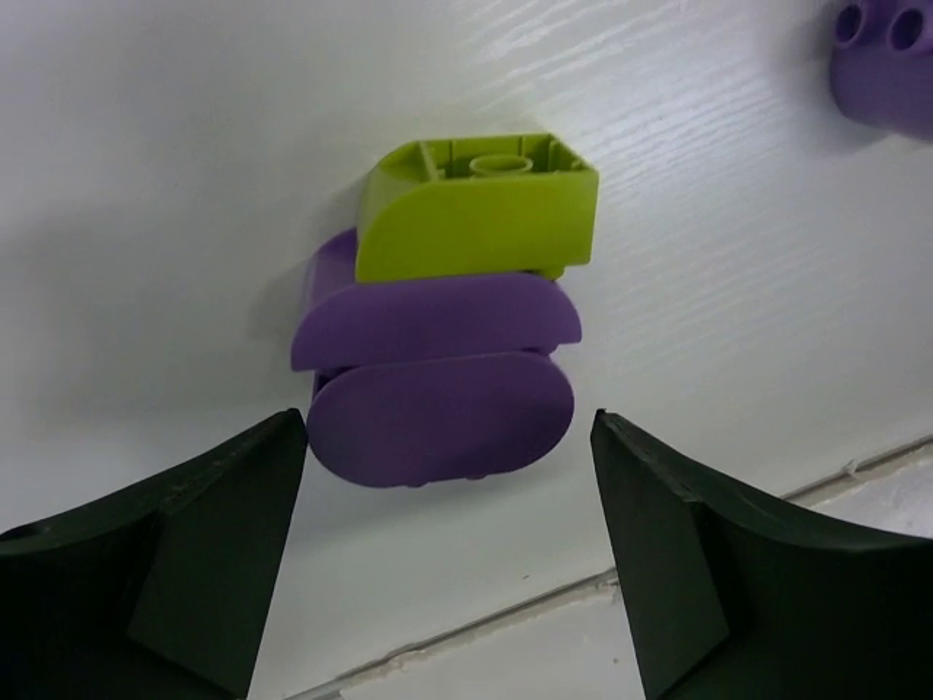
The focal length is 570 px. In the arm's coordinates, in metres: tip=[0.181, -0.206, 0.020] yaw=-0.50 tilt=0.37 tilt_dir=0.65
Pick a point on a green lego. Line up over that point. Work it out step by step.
Green lego: pixel (493, 203)
Going straight down, the gripper lands at: (446, 421)
Offset right in the picture ≈ 0.008 m
Offset up in the picture ≈ 0.062 m
Picture right, in the arm's axes = (cos(yaw), sin(yaw)) = (cos(-0.50), sin(-0.50)) = (0.878, -0.479)
Picture up, in the arm's axes = (-sin(yaw), cos(yaw)) = (0.479, 0.878)
Move = offset right * picture right + offset up * picture up = 0.008 * (0.878, -0.479) + 0.062 * (0.479, 0.878) = (0.037, 0.051) m
New position = tip + move = (0.181, -0.206) + (0.037, 0.051) = (0.218, -0.155) m
Length of the move = sqrt(0.037^2 + 0.051^2) = 0.063 m
Lined up before the move (within 0.02 m)? 0.063 >= 0.02, so no
